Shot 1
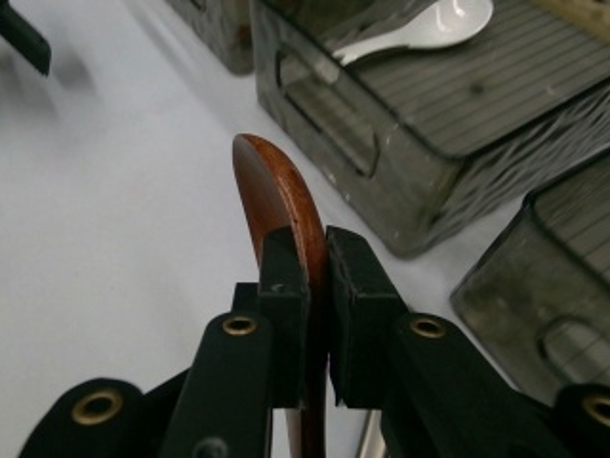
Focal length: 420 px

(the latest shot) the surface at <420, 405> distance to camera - 5.8 cm
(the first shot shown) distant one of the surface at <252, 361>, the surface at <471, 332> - The surface at <471, 332>
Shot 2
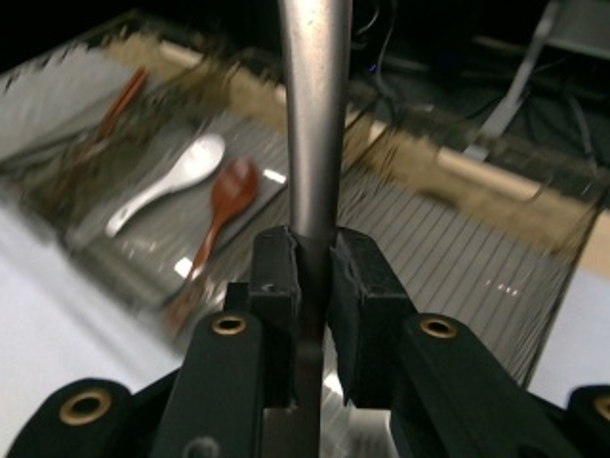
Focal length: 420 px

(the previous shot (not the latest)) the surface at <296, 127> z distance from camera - 23.9 cm
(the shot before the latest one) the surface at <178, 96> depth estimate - 27.9 cm
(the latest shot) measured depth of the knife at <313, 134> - 8.2 cm
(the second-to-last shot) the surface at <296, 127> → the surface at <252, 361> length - 19.5 cm
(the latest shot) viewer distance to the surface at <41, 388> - 27.4 cm
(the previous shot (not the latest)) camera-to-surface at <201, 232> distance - 22.0 cm
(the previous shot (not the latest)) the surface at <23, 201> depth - 22.8 cm
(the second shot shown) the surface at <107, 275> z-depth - 32.0 cm
